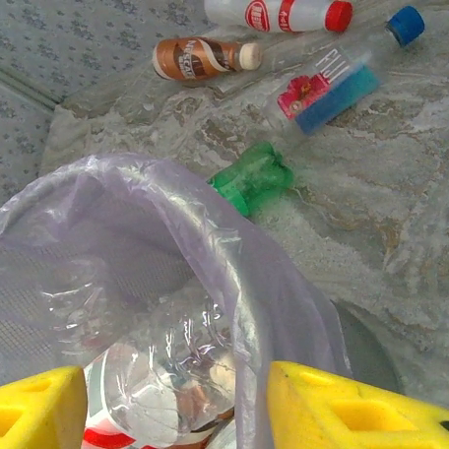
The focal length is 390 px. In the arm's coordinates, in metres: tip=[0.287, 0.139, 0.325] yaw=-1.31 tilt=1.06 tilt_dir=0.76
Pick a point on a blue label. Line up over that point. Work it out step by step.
Blue label: at (360, 83)
Going straight down, the gripper lands at: (240, 386)
Error right in the image ≈ 0.024 m
Error up in the image ≈ 0.299 m
Image right, in the arm's axes = (cos(yaw), sin(yaw)) = (cos(-1.31), sin(-1.31)) = (0.258, -0.966)
Image up, in the arm's axes = (-sin(yaw), cos(yaw)) = (0.966, 0.258)
Move = error right * image right + error up * image up = 0.024 * (0.258, -0.966) + 0.299 * (0.966, 0.258) = (0.295, 0.054) m
New position = tip + move = (0.287, 0.139) + (0.295, 0.054) = (0.582, 0.193) m
Distance to move = sqrt(0.295^2 + 0.054^2) = 0.300 m
Lined up before moving (within 0.02 m)? 0.300 >= 0.02, so no
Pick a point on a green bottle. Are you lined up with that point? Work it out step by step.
Green bottle: at (257, 177)
Going straight down, the gripper lands at: (240, 386)
Error right in the image ≈ -0.094 m, after correcting for the viewing angle (in raw pixels, the point is right of the landing spot)
Error up in the image ≈ 0.223 m
Image right, in the arm's axes = (cos(yaw), sin(yaw)) = (cos(-1.31), sin(-1.31)) = (0.258, -0.966)
Image up, in the arm's axes = (-sin(yaw), cos(yaw)) = (0.966, 0.258)
Move = error right * image right + error up * image up = -0.094 * (0.258, -0.966) + 0.223 * (0.966, 0.258) = (0.191, 0.148) m
New position = tip + move = (0.287, 0.139) + (0.191, 0.148) = (0.478, 0.287) m
Distance to move = sqrt(0.191^2 + 0.148^2) = 0.242 m
Lined up (within 0.02 m)? 0.242 >= 0.02, so no
